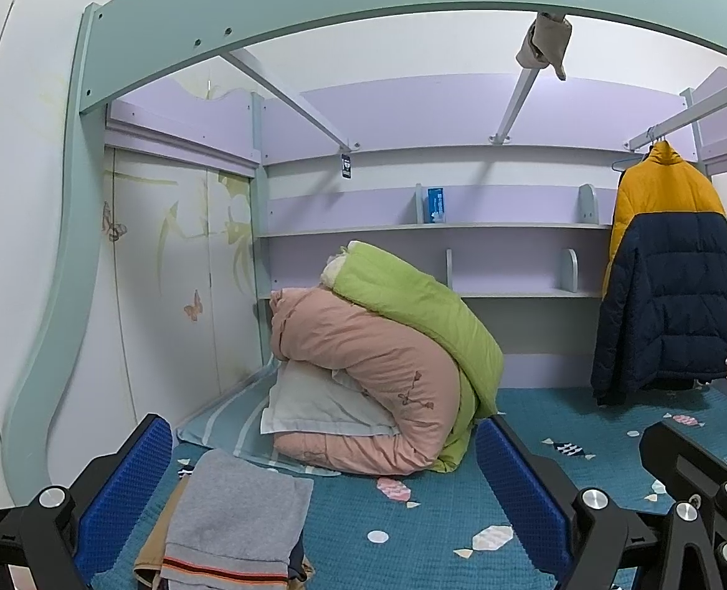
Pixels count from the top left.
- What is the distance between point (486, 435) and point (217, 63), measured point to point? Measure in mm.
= 1361
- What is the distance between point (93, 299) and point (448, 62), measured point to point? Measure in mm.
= 1367
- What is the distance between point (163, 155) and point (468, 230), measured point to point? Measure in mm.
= 961
